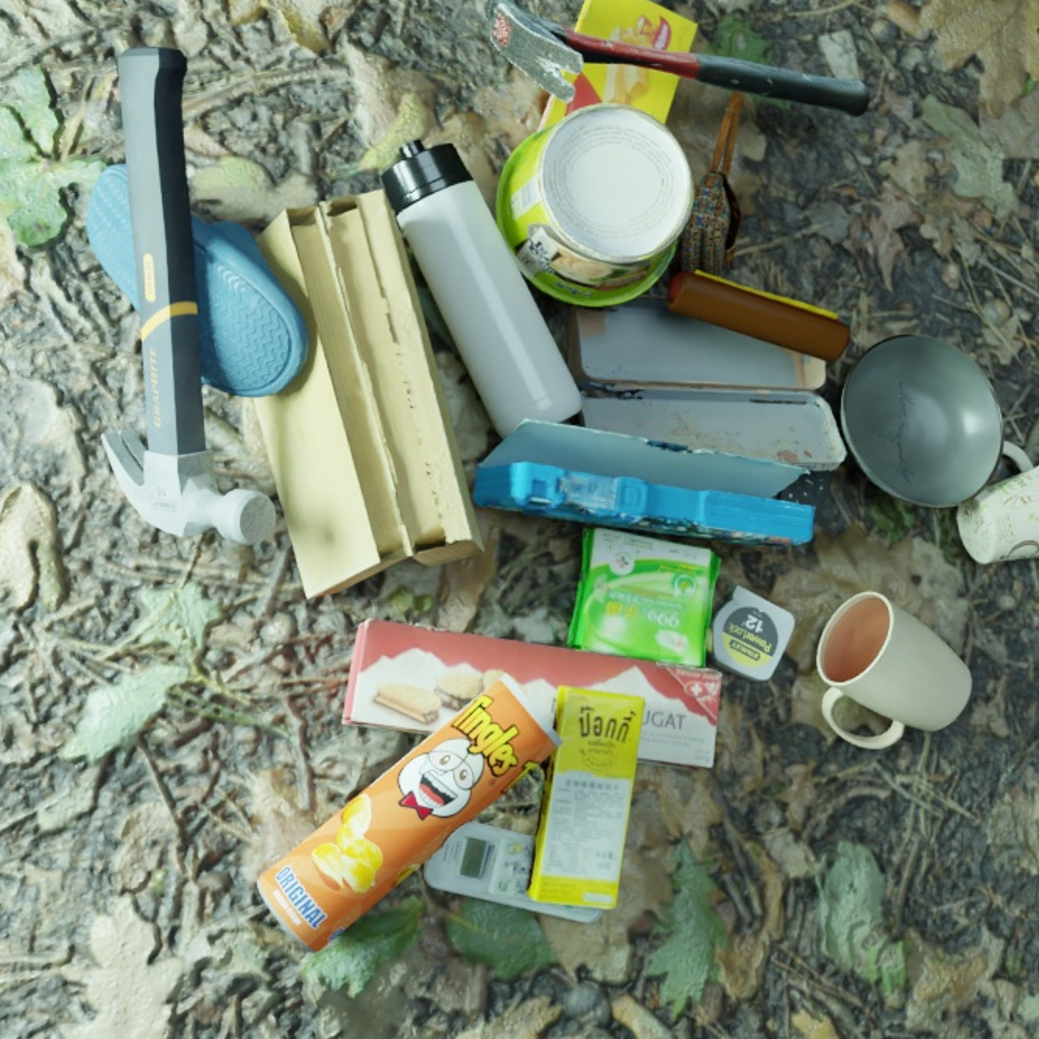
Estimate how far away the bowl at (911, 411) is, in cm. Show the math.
Endpoints: (923, 336), (924, 507)
Real size ≈ 14.3 cm
Size in pixels = √((924 − 923)² + (507 − 336)²) = 171 px
Focal length ≈ 1430 px
Depth = focal length × real size / size in pixels = 1430 × 14.3 / 171 = 119.6 cm
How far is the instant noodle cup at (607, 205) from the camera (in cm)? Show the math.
Endpoints: (595, 103), (595, 307)
Real size ≈ 15.2 cm
Size in pixels = 307 − 103 = 204 px
Depth = focal length × real size / size in pixels = 1430 × 15.2 / 204 = 106.5 cm
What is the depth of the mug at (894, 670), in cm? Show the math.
Endpoints: (876, 592), (876, 749)
Real size ≈ 12.4 cm
Size in pixels = 749 − 592 = 157 px
Depth = focal length × real size / size in pixels = 1430 × 12.4 / 157 = 112.9 cm
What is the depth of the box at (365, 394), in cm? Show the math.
Endpoints: (298, 208), (391, 566)
Real size ≈ 25.8 cm
Size in pixels = √((391 − 298)² + (566 − 208)²) = 370 px
Depth = focal length × real size / size in pixels = 1430 × 25.8 / 370 = 99.7 cm
